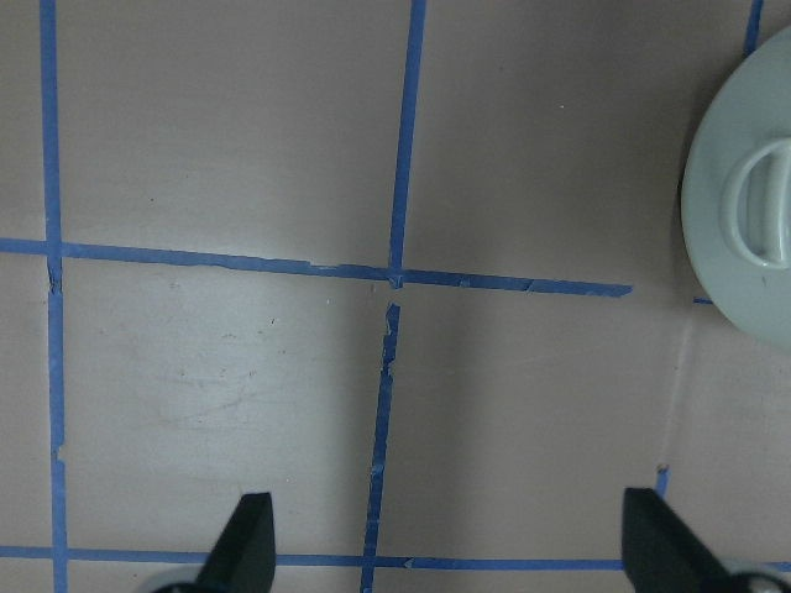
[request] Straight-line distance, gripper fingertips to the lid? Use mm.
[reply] 260
